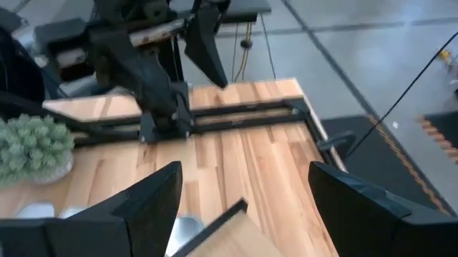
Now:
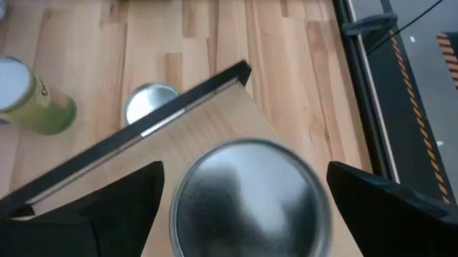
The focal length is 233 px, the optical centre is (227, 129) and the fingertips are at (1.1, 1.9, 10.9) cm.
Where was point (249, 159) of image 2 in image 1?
out of view
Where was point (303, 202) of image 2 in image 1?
out of view
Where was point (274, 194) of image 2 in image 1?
out of view
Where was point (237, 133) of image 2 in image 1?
[247, 253]
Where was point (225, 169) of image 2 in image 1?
out of view
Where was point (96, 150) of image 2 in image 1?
out of view
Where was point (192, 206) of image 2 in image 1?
out of view
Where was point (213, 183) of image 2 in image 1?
out of view
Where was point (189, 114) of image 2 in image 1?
[210, 240]
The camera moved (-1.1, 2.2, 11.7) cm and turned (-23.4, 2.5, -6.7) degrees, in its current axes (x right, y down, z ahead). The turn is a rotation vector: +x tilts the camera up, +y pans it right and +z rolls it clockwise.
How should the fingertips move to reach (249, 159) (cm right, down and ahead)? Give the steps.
In image 1: out of view, so can't triangulate
Estimated depth ≈ 10.4 cm
Right of the camera = (x - centre x) * depth / focal length = (249 - 227) * 10.4 / 233 = 1.0 cm
Down from the camera = (y - centre y) * depth / focal length = (159 - 129) * 10.4 / 233 = 1.3 cm
From the fingertips = (right, down, depth) - fingertips = (1.0, 1.3, 10.4) - (1.1, 1.9, 10.9) = (-0.1, -0.6, -0.5) cm
Between the fingers? yes
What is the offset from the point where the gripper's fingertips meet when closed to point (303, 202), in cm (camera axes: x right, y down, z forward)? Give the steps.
In image 1: out of view, so can't triangulate
Estimated depth ≈ 10.1 cm
Right of the camera = (x - centre x) * depth / focal length = (303 - 227) * 10.1 / 233 = 3.3 cm
Down from the camera = (y - centre y) * depth / focal length = (202 - 129) * 10.1 / 233 = 3.2 cm
From the fingertips = (right, down, depth) - fingertips = (3.3, 3.2, 10.1) - (1.1, 1.9, 10.9) = (2.2, 1.3, -0.8) cm
Between the fingers? maybe
